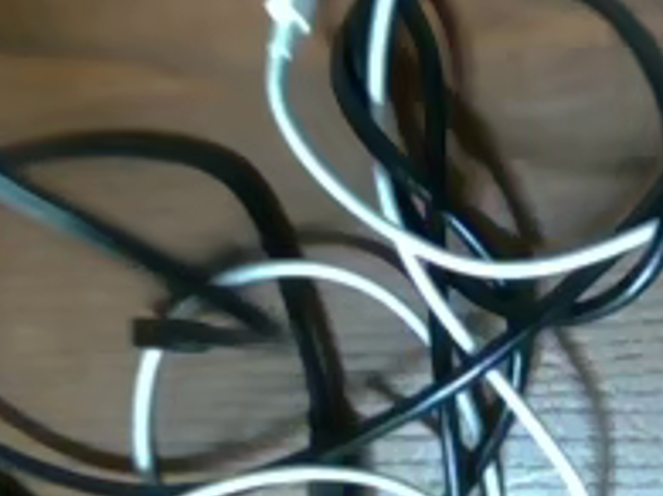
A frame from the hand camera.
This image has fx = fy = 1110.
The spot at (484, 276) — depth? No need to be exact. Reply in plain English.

Somewhere near 223 millimetres.

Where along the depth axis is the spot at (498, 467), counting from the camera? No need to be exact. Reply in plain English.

234 millimetres.

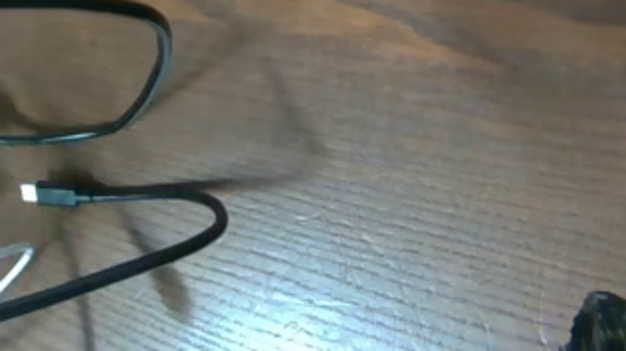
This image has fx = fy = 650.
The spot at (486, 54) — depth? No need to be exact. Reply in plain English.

Somewhere near 219 millimetres.

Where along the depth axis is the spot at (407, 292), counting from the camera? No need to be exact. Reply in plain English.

229 millimetres.

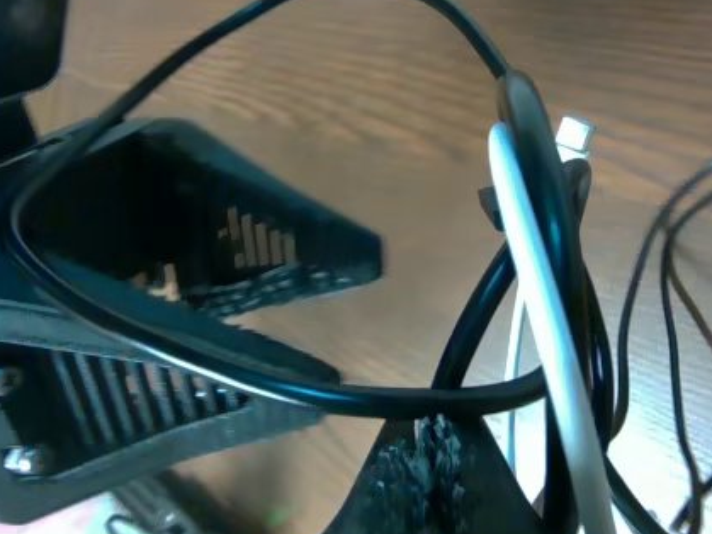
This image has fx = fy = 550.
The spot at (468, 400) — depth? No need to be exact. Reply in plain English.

Somewhere near 90 millimetres.

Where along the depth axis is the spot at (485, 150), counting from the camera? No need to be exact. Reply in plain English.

379 millimetres.

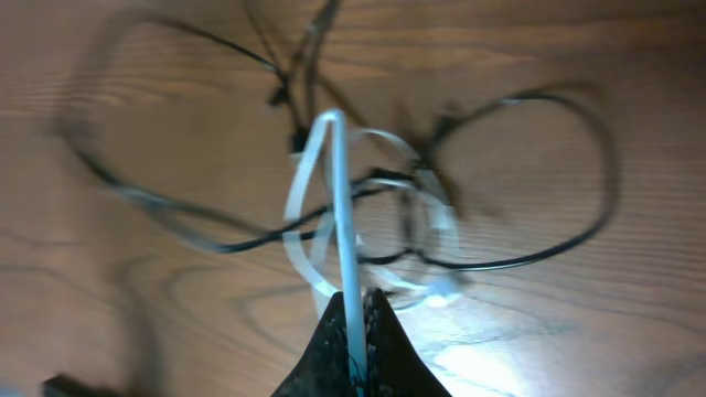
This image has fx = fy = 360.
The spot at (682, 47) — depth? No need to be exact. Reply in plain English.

Somewhere near 209 millimetres.

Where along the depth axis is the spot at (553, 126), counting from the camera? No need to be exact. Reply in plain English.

239 millimetres.

